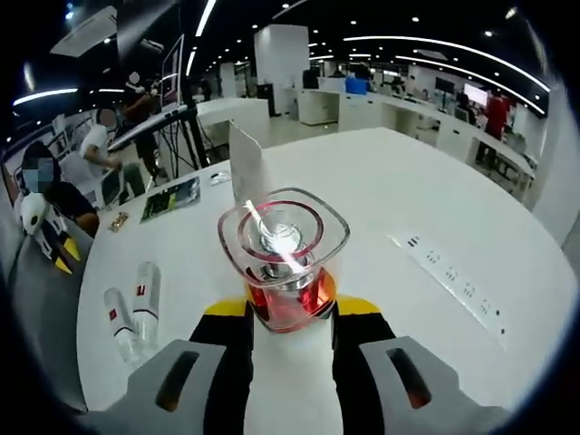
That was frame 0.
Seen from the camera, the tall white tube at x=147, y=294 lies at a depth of 6.8 inches.
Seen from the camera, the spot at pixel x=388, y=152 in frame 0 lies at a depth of 20.3 inches.
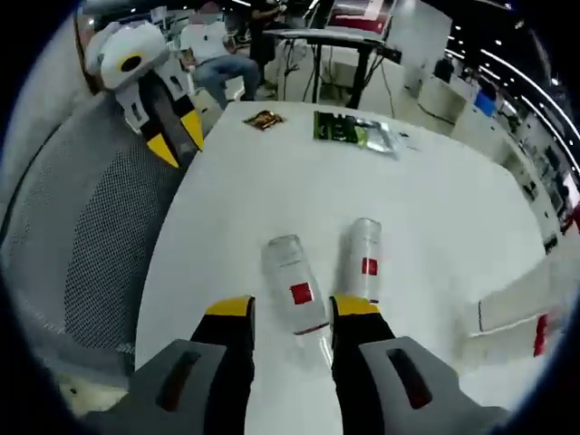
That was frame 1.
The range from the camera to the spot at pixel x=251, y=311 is 3.4 inches.
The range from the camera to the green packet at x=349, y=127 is 12.7 inches.
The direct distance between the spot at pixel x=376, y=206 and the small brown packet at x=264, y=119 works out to 9.9 inches.
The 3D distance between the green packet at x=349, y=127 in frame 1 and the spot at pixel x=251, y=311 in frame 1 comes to 13.5 inches.
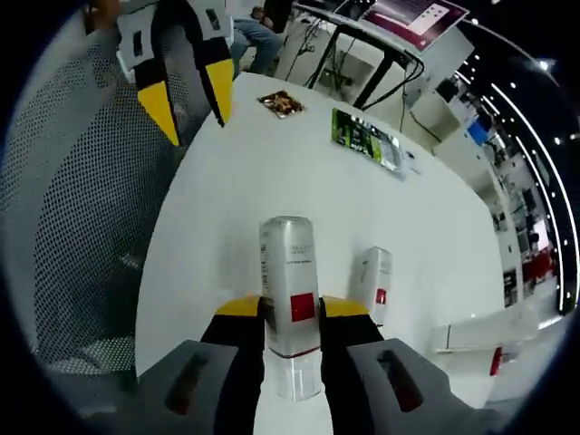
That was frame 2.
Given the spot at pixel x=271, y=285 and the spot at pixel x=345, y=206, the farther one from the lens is the spot at pixel x=345, y=206.
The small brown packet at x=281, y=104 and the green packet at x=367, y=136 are 6.4 inches apart.
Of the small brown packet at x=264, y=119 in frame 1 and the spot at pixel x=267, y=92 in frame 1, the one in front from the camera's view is the small brown packet at x=264, y=119 in frame 1.
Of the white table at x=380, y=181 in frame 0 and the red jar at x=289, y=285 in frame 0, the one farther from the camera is the white table.
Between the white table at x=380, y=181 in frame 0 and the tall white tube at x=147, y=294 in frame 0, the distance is 18.4 inches.
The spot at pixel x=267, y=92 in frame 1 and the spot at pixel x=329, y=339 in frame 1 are 97.0 inches apart.
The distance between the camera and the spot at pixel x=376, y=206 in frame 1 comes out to 8.8 inches.
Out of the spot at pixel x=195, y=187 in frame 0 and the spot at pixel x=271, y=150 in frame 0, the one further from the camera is the spot at pixel x=271, y=150 in frame 0.
